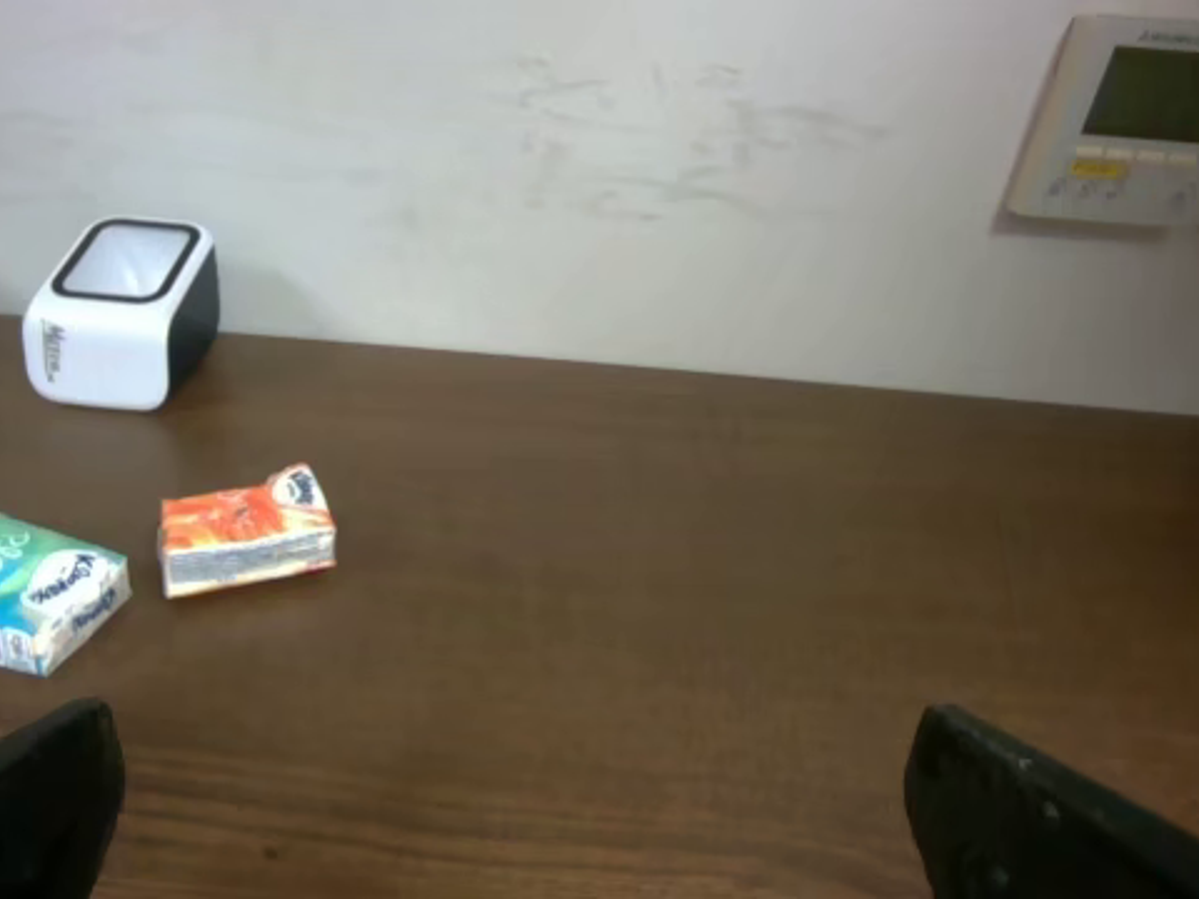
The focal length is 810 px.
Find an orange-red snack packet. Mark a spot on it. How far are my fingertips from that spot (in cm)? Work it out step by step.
Where the fingertips would meet: at (508, 744), depth ≈ 9.5 cm
Orange-red snack packet: at (248, 535), depth ≈ 35.7 cm
Ahead = object depth - fingertip depth = 35.7 - 9.5 = 26.2 cm
Right of the fingertips ≈ -11.5 cm
Down from the fingertips ≈ 0.4 cm
Straight-line distance = √(ahead² + right² + down²) = √(26.2² + (-11.5)² + 0.4²) = 28.6 cm
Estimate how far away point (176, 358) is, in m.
0.505
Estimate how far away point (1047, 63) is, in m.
0.521
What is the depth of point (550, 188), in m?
0.575
